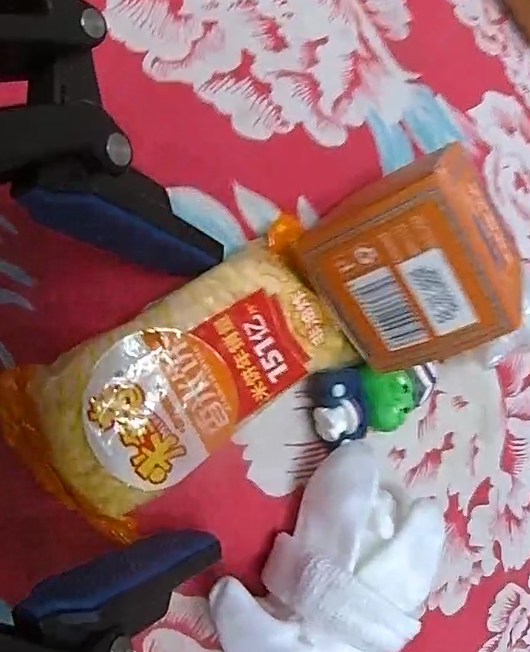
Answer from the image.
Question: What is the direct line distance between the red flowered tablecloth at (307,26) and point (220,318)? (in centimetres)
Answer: 12.2 cm

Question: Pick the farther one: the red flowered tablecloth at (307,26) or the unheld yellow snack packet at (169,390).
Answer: The red flowered tablecloth

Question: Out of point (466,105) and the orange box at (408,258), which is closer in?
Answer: The orange box at (408,258)

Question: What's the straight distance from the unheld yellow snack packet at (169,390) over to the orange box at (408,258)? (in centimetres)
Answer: 6.2 cm

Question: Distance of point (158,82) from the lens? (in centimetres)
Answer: 13.0 cm

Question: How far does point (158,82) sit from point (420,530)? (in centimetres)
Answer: 15.6 cm

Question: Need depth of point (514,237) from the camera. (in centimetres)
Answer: 19.8 cm

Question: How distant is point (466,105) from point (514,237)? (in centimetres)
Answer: 6.7 cm

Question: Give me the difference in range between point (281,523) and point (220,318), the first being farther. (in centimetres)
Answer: 2.6 cm

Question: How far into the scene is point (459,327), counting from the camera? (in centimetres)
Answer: 10.9 cm

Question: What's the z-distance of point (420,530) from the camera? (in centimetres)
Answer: 12.4 cm

